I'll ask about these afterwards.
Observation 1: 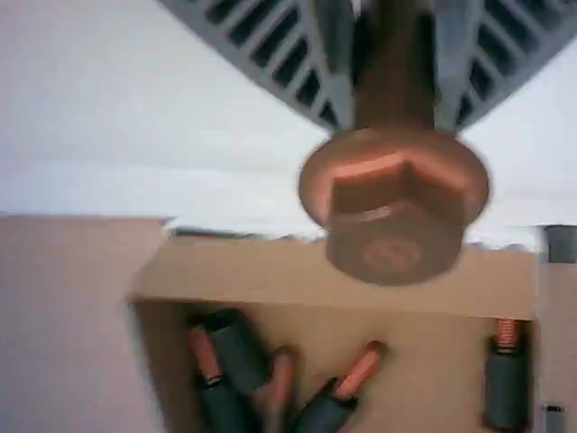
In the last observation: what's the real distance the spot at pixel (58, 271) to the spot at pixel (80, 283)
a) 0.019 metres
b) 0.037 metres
a) 0.019 metres

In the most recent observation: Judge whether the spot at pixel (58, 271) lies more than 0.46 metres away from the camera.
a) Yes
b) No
b) No

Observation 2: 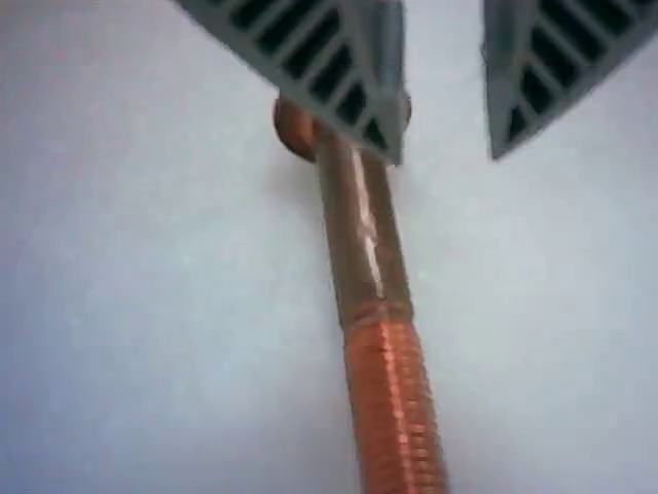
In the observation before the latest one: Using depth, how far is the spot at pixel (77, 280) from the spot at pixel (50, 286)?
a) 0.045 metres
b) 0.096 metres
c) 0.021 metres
c) 0.021 metres

